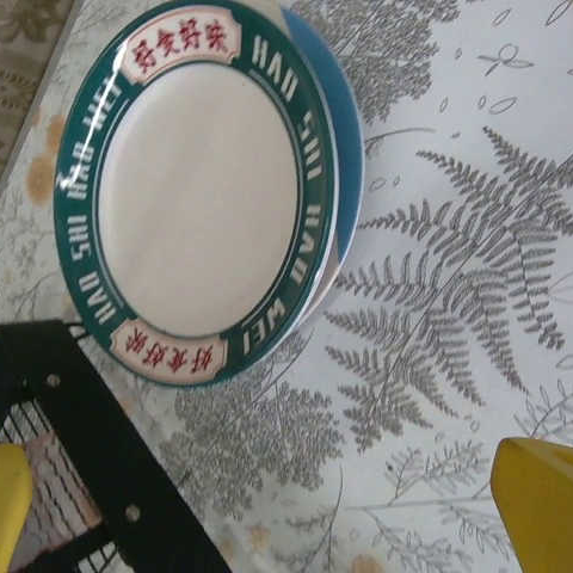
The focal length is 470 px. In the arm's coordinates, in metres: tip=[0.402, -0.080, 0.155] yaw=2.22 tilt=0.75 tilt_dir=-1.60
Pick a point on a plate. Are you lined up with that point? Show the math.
Plate: pixel (195, 197)
Going straight down, the gripper lands at: (443, 362)
Error right in the picture ≈ -0.127 m
Error up in the picture ≈ 0.086 m
Picture right, in the arm's axes = (cos(yaw), sin(yaw)) = (cos(2.22), sin(2.22)) = (-0.605, 0.797)
Picture up, in the arm's axes = (-sin(yaw), cos(yaw)) = (-0.797, -0.605)
Move = error right × picture right + error up × picture up = -0.127 × (-0.605, 0.797) + 0.086 × (-0.797, -0.605) = (0.008, -0.153) m
New position = tip + move = (0.402, -0.080) + (0.008, -0.153) = (0.410, -0.233) m
Length of the move = √(0.008² + (-0.153)²) = 0.153 m
Lined up (within 0.02 m)? 0.153 ≥ 0.02, so no
